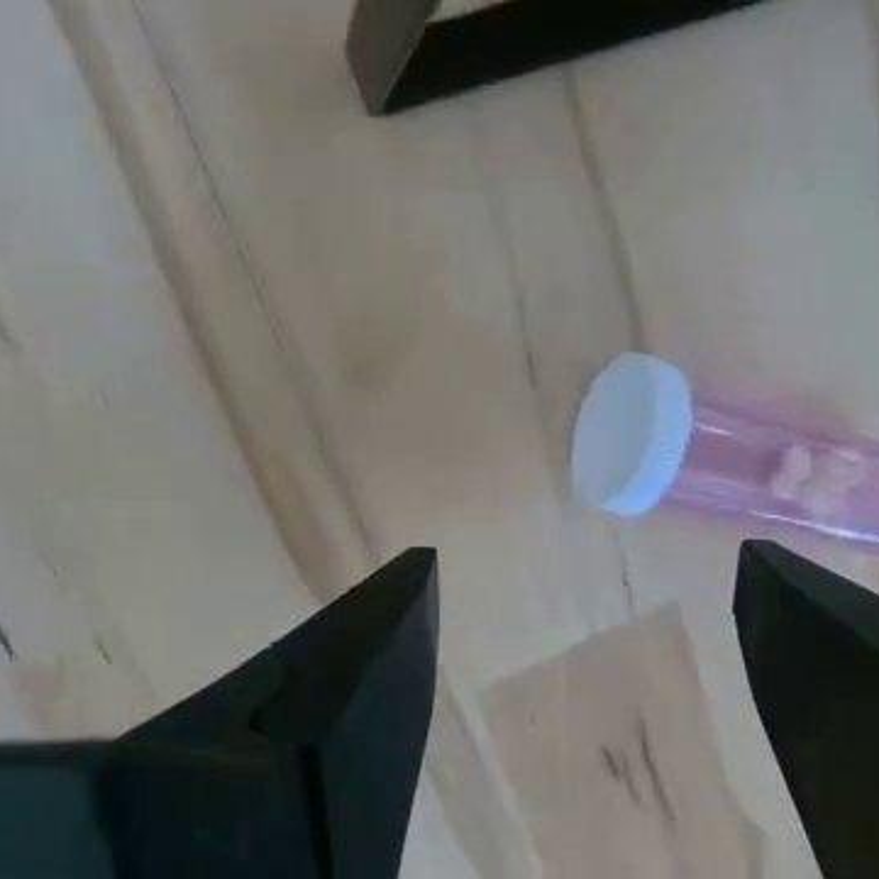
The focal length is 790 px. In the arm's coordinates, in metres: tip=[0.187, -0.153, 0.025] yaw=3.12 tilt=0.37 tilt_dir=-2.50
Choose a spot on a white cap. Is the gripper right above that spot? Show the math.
White cap: pixel (636, 411)
Going straight down, the gripper lands at: (515, 520)
Gap right in the picture ≈ 0.023 m
Gap up in the picture ≈ 0.019 m
Picture right, in the arm's axes = (cos(yaw), sin(yaw)) = (cos(3.12), sin(3.12)) = (-1.000, 0.022)
Picture up, in the arm's axes = (-sin(yaw), cos(yaw)) = (-0.022, -1.000)
Move = gap right * picture right + gap up * picture up = 0.023 * (-1.000, 0.022) + 0.019 * (-0.022, -1.000) = (-0.023, -0.018) m
Target = tip + move = (0.187, -0.153) + (-0.023, -0.018) = (0.164, -0.171) m
Distance to move = sqrt((-0.023)^2 + (-0.018)^2) = 0.029 m
Lined up (within 0.02 m)? 0.029 >= 0.02, so no
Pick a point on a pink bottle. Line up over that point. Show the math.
Pink bottle: pixel (750, 487)
Going straight down, the gripper lands at: (515, 520)
Gap right in the picture ≈ 0.048 m
Gap up in the picture ≈ 0.004 m
Picture right, in the arm's axes = (cos(yaw), sin(yaw)) = (cos(3.12), sin(3.12)) = (-1.000, 0.022)
Picture up, in the arm's axes = (-sin(yaw), cos(yaw)) = (-0.022, -1.000)
Move = gap right * picture right + gap up * picture up = 0.048 * (-1.000, 0.022) + 0.004 * (-0.022, -1.000) = (-0.048, -0.003) m
Target = tip + move = (0.187, -0.153) + (-0.048, -0.003) = (0.139, -0.156) m
Distance to move = sqrt((-0.048)^2 + (-0.003)^2) = 0.048 m
Already lined up (within 0.02 m)? 0.048 >= 0.02, so no
